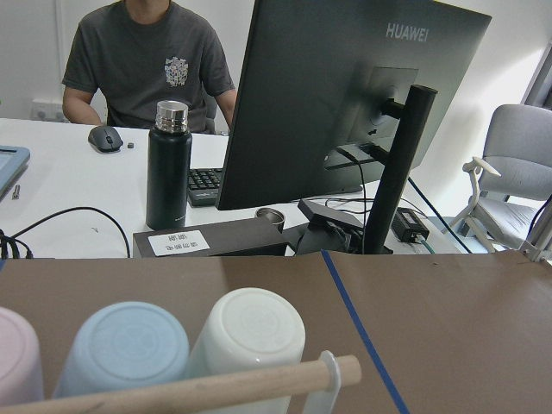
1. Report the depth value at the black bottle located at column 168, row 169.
About 658mm
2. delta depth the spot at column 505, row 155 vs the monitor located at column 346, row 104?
About 1323mm
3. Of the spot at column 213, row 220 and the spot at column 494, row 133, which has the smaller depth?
The spot at column 213, row 220
